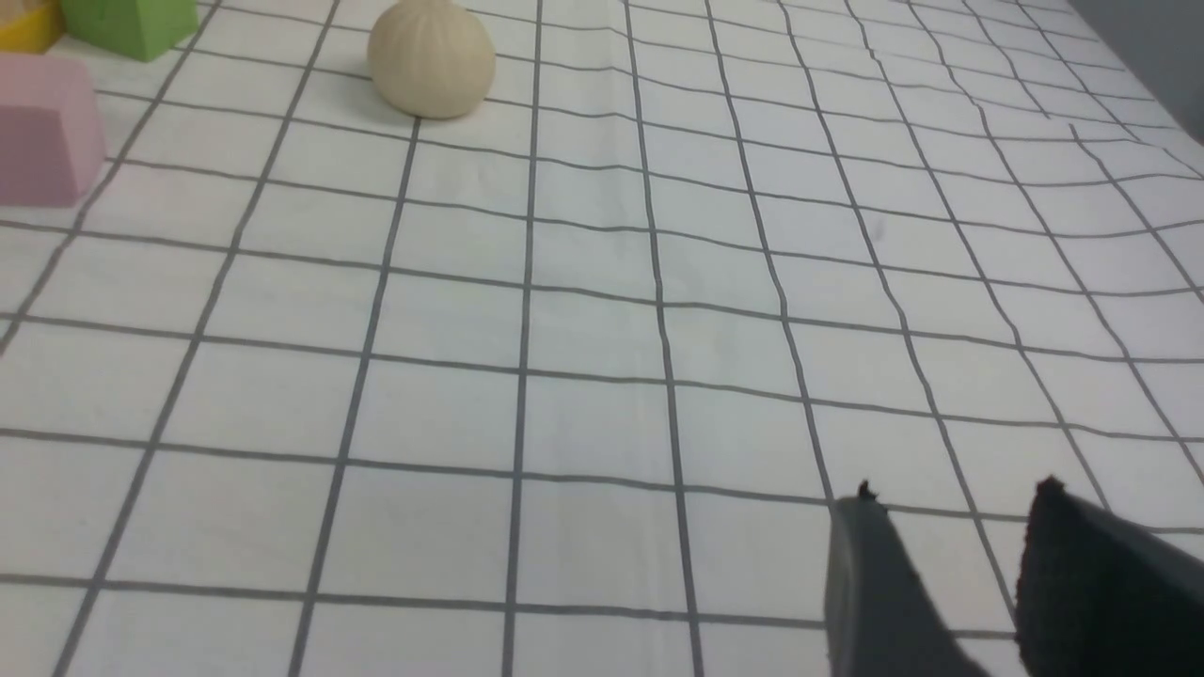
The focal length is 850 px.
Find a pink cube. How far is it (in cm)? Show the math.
Location: (47, 128)
Opposite edges: (53, 56), (53, 207)
Size in pixels = 207 − 56 = 151 px
Physical size ≈ 4.8 cm
Depth = focal length × physical size / size in pixels = 850 × 4.8 / 151 = 27.0 cm
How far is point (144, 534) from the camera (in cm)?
21.2
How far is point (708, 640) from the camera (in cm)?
22.1
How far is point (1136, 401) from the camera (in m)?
0.32
